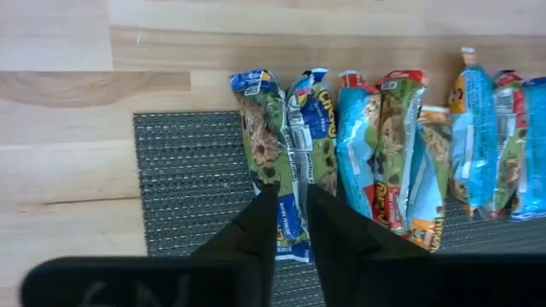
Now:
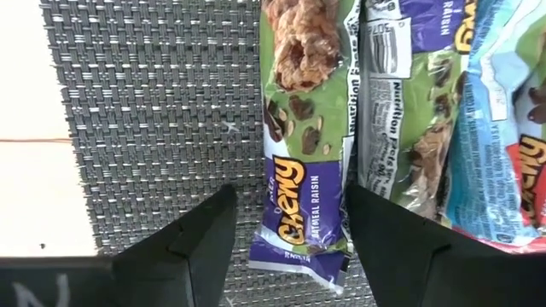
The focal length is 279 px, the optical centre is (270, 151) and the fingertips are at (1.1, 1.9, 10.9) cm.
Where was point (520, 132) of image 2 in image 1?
[375, 179]
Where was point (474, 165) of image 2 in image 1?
[350, 196]
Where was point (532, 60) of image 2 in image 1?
[374, 144]
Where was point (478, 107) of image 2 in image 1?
[347, 167]
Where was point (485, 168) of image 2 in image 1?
[354, 198]
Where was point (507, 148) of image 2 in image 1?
[364, 188]
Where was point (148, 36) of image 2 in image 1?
[183, 143]
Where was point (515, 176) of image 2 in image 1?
[368, 202]
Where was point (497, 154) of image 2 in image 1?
[358, 191]
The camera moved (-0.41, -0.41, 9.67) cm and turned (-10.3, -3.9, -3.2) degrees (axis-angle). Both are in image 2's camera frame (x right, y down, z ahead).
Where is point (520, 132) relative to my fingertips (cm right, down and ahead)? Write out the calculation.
Same point in image 1: (375, 179)
Lens distortion: small
Corrected for the turn = (375, 179) rotated by (10.3, 3.9, 3.2) degrees = (396, 135)
Parallax in x = 396 - 520 = -124 px
Pixels from centre = 396 - 270 = 126 px
Depth = (focal length × move right - pixels from centre × move ahead) / parallax = (279 × (-0.41) - 126 × 9.67) / (-124) = (-114.39 - 1218.42) / (-124) = -1332.81 / (-124) = 10.7 cm
Right of the camera = (x - centre x) × depth / focal length = (520 - 270) × 10.7 / 279 = 9.6 cm
Down from the camera = (y - centre y) × depth / focal length = (132 - 151) × 10.7 / 279 = -0.7 cm
Offset = (right, down, depth) - fingertips = (9.6, -0.7, 10.7) - (1.1, 1.9, 10.9) = (8.5, -2.6, -0.2) cm
If I closed now, would that point be between the fingertips? no
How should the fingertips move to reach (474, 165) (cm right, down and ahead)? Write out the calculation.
Same point in image 1: (350, 196)
Lens distortion: small
Corrected for the turn = (350, 196) rotated by (10.3, 3.9, 3.2) degrees = (368, 151)
Parallax in x = 368 - 474 = -106 px
Pixels from centre = 368 - 270 = 98 px
Depth = (focal length × move right - pixels from centre × move ahead) / parallax = (279 × (-0.41) - 98 × 9.67) / (-106) = (-114.39 - 947.66) / (-106) = -1062.05 / (-106) = 10.0 cm
Right of the camera = (x - centre x) × depth / focal length = (474 - 270) × 10.0 / 279 = 7.3 cm
Down from the camera = (y - centre y) × depth / focal length = (165 - 151) × 10.0 / 279 = 0.5 cm
Offset = (right, down, depth) - fingertips = (7.3, 0.5, 10.0) - (1.1, 1.9, 10.9) = (6.2, -1.4, -0.9) cm
If I closed now, would that point be between the fingertips? no
